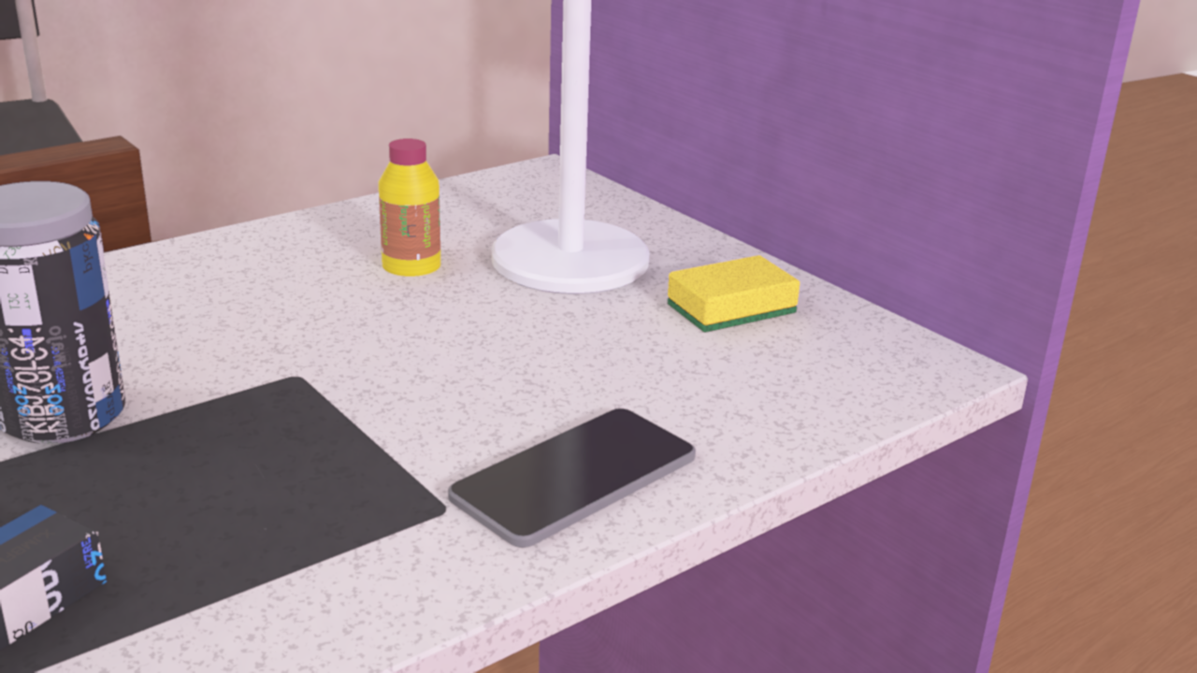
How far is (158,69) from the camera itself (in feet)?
9.61

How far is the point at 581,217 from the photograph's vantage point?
1074mm

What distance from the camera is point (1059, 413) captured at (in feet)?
8.20

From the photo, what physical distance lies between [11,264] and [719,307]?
496 mm

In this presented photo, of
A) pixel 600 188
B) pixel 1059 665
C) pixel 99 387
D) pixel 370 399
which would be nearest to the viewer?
pixel 99 387

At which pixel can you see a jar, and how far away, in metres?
[54, 317], 0.775 metres

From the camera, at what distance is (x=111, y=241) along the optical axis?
6.832 feet

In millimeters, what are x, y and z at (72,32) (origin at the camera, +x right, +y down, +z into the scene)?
(-1152, -666, 2802)

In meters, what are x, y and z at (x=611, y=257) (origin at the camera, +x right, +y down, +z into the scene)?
(0.011, -0.067, 1.077)

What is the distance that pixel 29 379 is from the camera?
787 millimetres

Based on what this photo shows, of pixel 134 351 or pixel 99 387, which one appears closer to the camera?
pixel 99 387

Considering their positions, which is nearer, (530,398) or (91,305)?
(91,305)

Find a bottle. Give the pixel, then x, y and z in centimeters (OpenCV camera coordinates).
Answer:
(410,211), at (-15.3, -10.1, 103.6)

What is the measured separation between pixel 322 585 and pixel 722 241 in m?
0.57

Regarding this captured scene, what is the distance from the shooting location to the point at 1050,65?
864mm

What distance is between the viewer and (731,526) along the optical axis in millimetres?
781

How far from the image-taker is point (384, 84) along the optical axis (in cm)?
322.4

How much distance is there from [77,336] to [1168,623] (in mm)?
1709

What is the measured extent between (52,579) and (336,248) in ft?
1.62
